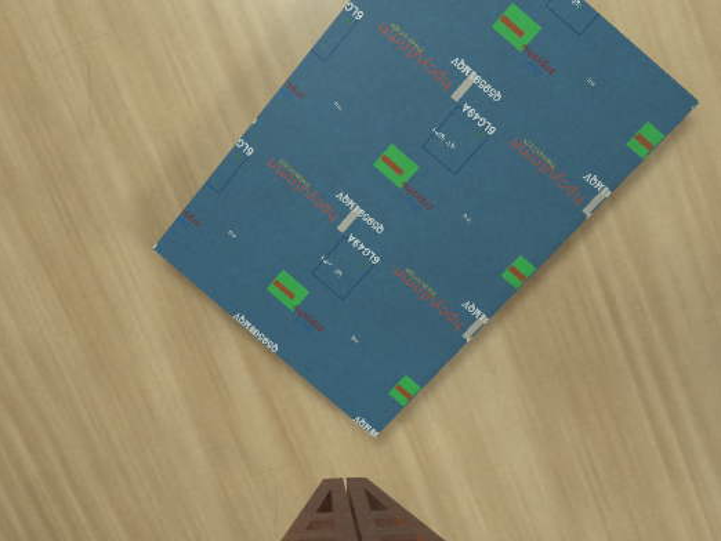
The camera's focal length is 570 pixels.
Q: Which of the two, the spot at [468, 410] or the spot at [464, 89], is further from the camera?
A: The spot at [468, 410].
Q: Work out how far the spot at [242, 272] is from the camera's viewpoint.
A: 239 millimeters.
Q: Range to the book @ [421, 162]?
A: 229 millimeters.
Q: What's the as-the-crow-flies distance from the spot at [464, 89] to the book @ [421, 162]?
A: 32 millimeters.
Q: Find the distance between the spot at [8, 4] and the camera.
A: 233 millimeters.
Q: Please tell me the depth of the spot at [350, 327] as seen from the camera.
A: 242 millimeters.
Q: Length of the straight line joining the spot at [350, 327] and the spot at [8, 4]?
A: 203 millimeters.
